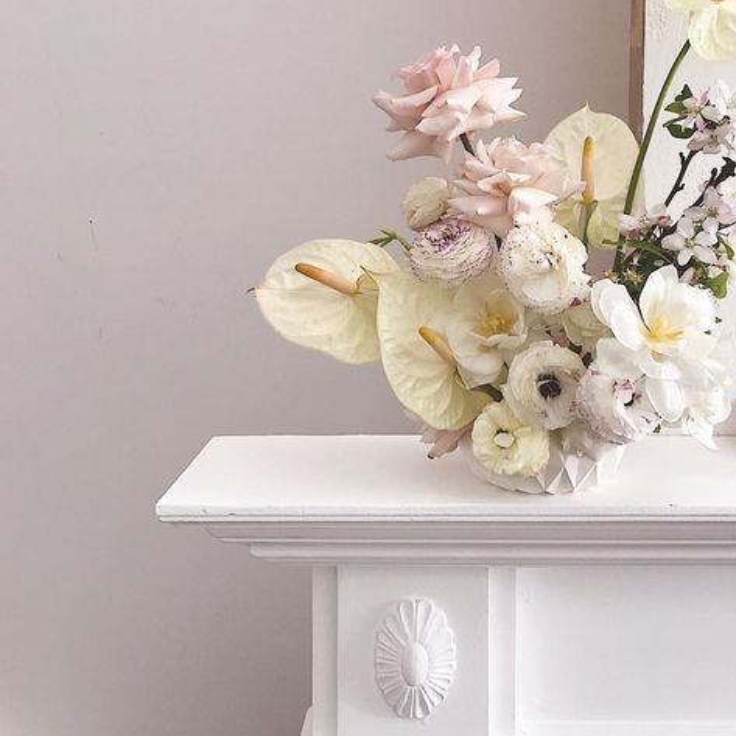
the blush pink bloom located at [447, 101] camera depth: 1.2 m.
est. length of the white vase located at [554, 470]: 0.1 m.
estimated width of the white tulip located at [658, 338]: 0.1 m.
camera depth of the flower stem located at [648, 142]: 1.3 m.
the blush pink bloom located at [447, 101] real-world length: 0.1 m.
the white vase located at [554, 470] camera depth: 1.3 m.
